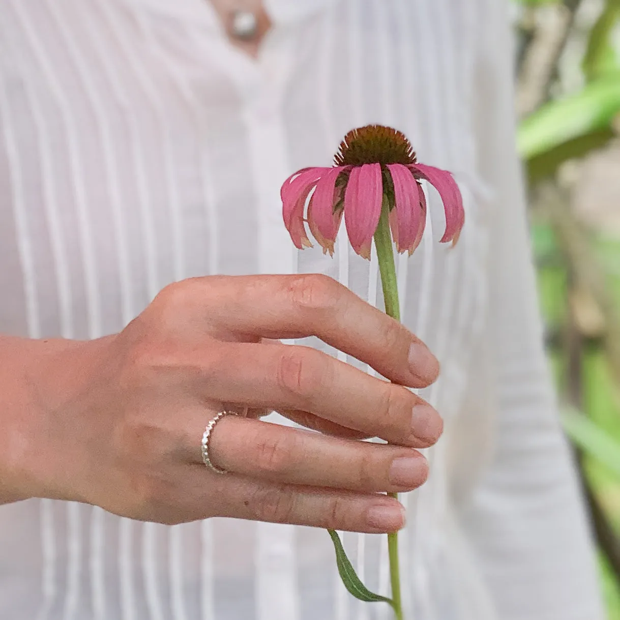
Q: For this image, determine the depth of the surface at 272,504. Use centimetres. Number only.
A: 39.4
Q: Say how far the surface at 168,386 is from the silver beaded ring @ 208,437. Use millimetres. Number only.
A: 24
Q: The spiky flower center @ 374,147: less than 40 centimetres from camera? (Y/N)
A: Y
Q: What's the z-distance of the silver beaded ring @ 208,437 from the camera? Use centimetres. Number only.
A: 37.9
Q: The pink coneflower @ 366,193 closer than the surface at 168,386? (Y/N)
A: Y
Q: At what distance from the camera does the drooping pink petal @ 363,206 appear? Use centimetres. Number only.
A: 33.4
